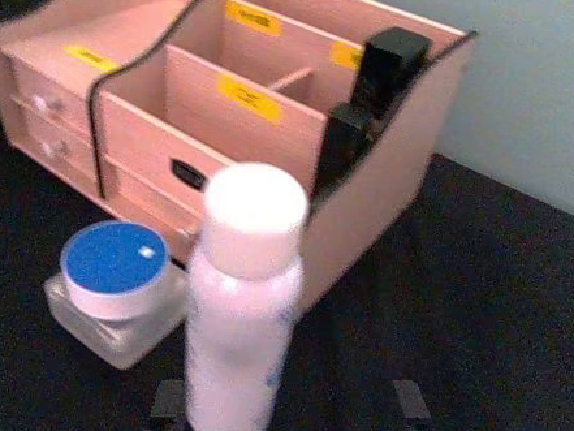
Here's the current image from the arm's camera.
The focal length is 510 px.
- I need the actual distance from the spot at (469, 3) to the spot at (568, 150), not the on-screen one.
- 14.6 cm
- Camera distance of the spot at (469, 3)?
- 42.3 cm
- How much distance separates the camera from the spot at (247, 124)?
- 33.0 cm
